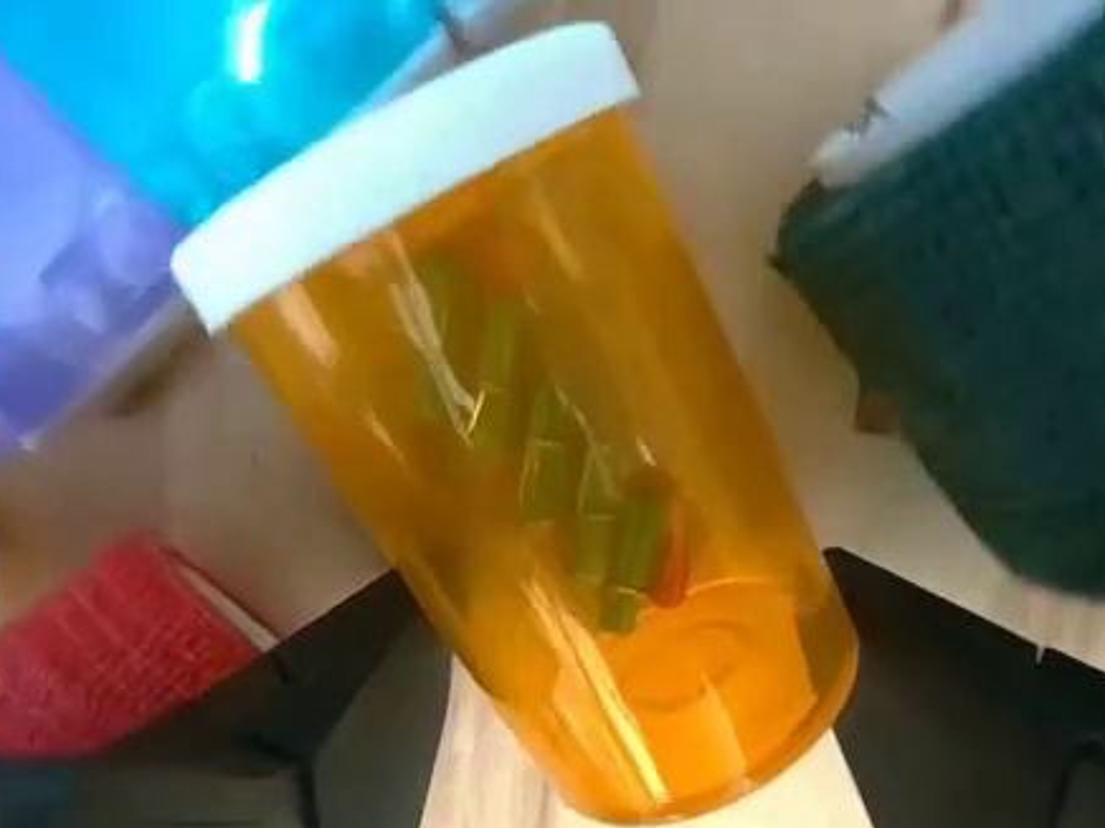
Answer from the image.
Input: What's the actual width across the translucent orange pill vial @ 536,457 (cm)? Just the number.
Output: 4.0
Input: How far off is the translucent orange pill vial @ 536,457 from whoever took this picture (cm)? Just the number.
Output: 7.7
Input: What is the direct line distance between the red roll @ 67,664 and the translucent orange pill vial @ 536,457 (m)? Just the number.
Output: 0.059
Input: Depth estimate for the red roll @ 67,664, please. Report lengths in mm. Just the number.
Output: 91
